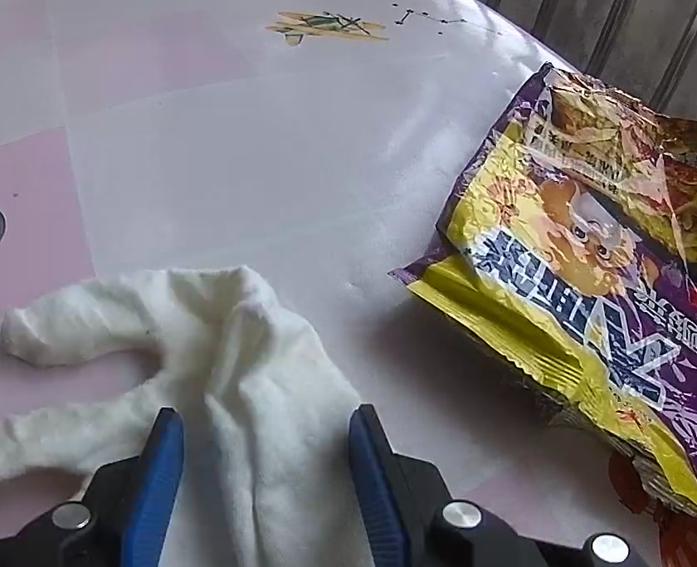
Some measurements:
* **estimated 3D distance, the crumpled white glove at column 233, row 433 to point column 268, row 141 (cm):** 13
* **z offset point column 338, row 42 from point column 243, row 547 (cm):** 17
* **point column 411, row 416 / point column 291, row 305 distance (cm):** 5
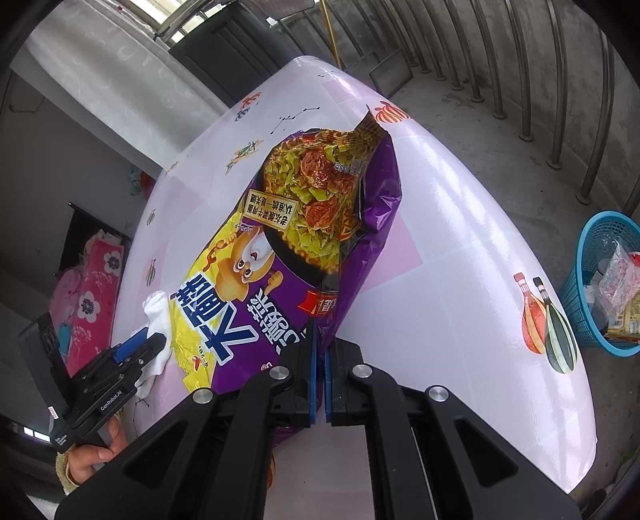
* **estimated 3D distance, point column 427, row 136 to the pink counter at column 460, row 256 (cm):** 11
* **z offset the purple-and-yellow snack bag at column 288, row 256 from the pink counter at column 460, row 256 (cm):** 5
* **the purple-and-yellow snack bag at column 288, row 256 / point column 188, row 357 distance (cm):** 11
